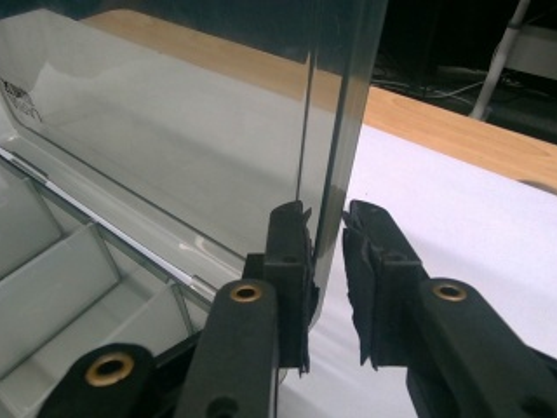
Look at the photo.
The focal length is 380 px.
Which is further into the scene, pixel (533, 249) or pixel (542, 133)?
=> Pixel (542, 133).
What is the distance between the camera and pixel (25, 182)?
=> Approx. 0.178 m.
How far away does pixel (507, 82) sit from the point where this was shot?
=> Approx. 1.627 m.
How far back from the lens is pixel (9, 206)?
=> Approx. 0.177 m.
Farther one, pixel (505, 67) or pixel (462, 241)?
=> Pixel (505, 67).
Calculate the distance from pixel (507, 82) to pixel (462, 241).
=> Approx. 1.785 m.
